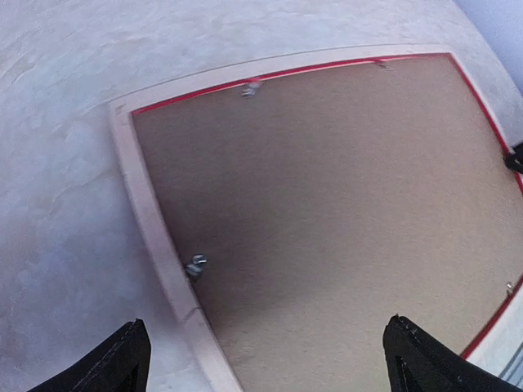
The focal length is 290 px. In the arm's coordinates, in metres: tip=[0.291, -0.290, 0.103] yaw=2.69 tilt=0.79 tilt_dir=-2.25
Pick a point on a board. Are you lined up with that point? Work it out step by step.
Board: pixel (342, 203)
Going straight down, the gripper lands at: (233, 315)
Offset right in the picture ≈ 0.086 m
Offset up in the picture ≈ 0.081 m
Picture right, in the arm's axes = (cos(yaw), sin(yaw)) = (cos(2.69), sin(2.69)) = (-0.900, 0.436)
Picture up, in the arm's axes = (-sin(yaw), cos(yaw)) = (-0.436, -0.900)
Move = offset right · picture right + offset up · picture up = 0.086 · (-0.900, 0.436) + 0.081 · (-0.436, -0.900) = (-0.113, -0.035) m
Target = tip + move = (0.291, -0.290) + (-0.113, -0.035) = (0.178, -0.325) m
Distance to move = √((-0.113)² + (-0.035)²) = 0.118 m
Lined up (within 0.02 m)? 0.118 ≥ 0.02, so no
